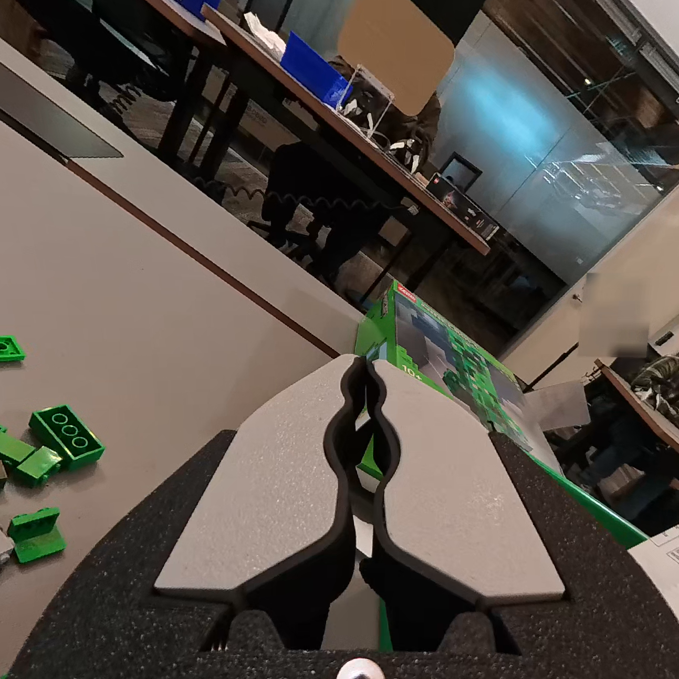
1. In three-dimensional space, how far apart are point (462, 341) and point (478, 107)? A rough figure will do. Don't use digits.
Three hundred forty-nine centimetres.
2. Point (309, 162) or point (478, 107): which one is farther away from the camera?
Point (478, 107).
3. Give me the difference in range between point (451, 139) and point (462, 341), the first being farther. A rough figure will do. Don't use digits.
Two hundred ninety-nine centimetres.
